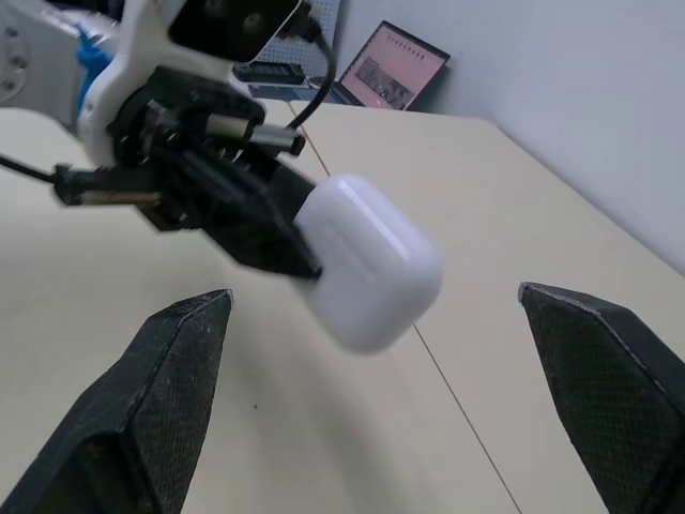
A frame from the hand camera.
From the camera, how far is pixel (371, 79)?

1024 mm

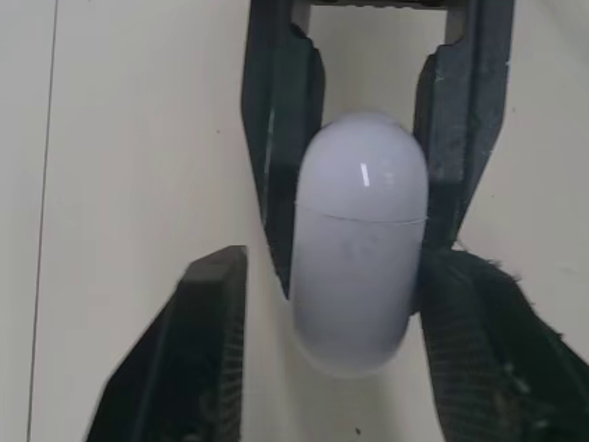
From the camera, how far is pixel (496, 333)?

68 mm

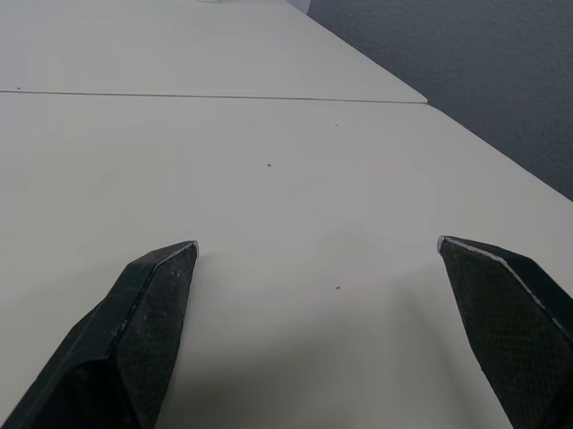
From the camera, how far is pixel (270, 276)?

120 mm

